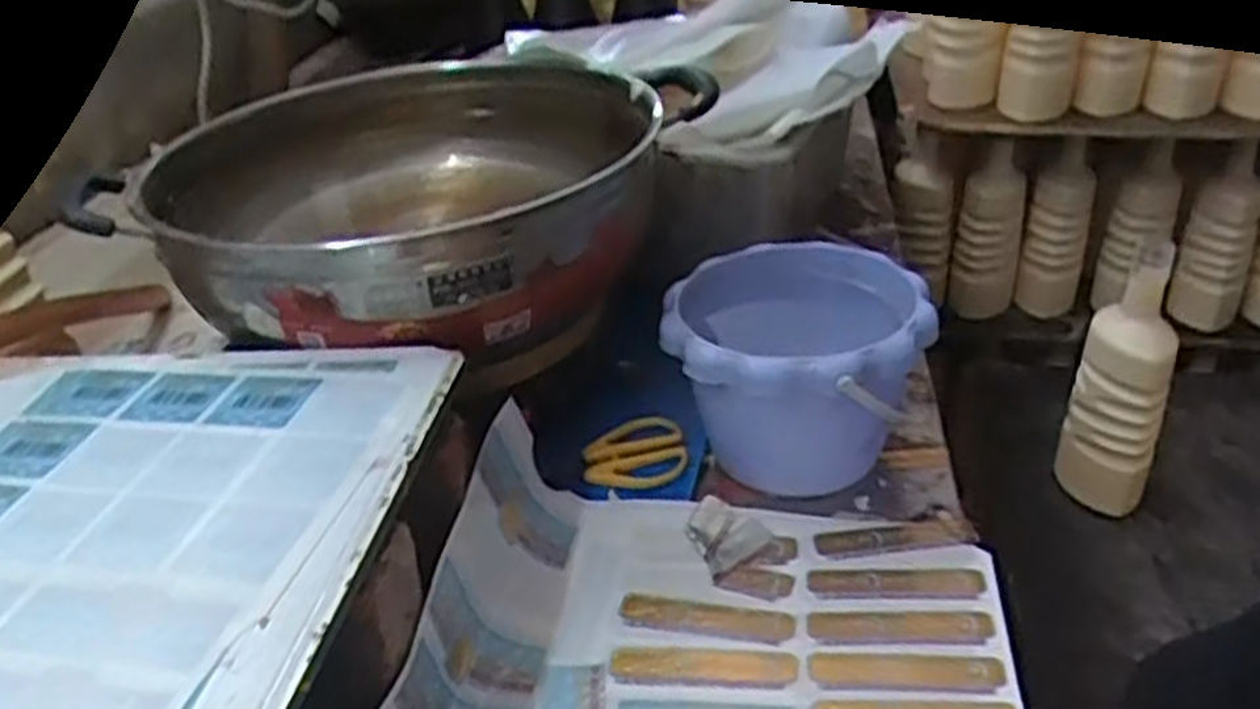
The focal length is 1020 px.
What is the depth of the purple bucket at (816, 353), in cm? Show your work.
Edge pixels: (658, 334), (939, 334)
True size ≈ 17.3 cm
Size in pixels = 939 − 658 = 281 px
Distance = focal length × true size / size in pixels = 1020 × 17.3 / 281 = 62.8 cm
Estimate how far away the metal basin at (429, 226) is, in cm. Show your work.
Edge pixels: (61, 222), (648, 197)
True size ≈ 37.3 cm
Size in pixels = √((648 − 61)² + (222 − 197)²) = 588 px
Distance = focal length × true size / size in pixels = 1020 × 37.3 / 588 = 64.7 cm
